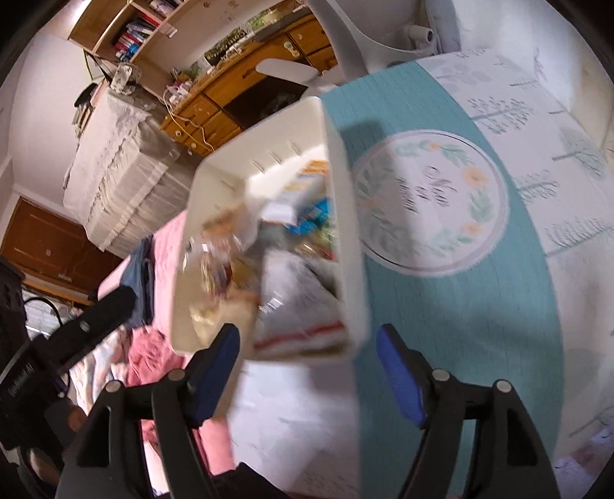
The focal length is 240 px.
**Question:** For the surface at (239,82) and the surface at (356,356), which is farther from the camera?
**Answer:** surface at (239,82)

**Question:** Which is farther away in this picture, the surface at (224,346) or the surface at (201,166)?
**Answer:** surface at (201,166)

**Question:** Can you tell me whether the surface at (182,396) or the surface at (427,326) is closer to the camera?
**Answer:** surface at (182,396)

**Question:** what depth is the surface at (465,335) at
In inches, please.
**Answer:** 7.1

